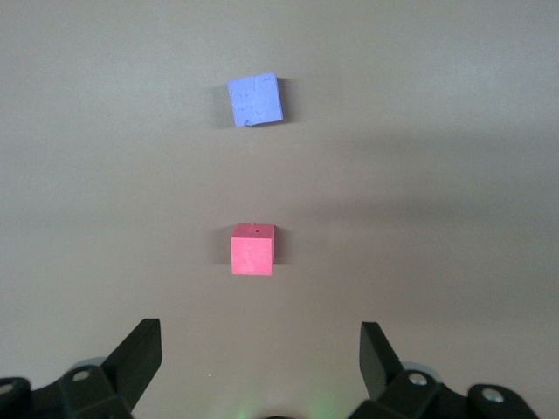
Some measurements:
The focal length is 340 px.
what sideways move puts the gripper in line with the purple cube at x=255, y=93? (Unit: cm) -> left: 2.5
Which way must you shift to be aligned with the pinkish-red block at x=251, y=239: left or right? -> left
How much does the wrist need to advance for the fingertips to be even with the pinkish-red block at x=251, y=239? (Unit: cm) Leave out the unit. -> 32.8
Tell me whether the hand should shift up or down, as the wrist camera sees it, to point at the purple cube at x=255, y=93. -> up
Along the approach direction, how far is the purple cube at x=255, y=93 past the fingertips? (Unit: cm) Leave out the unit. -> 28.7
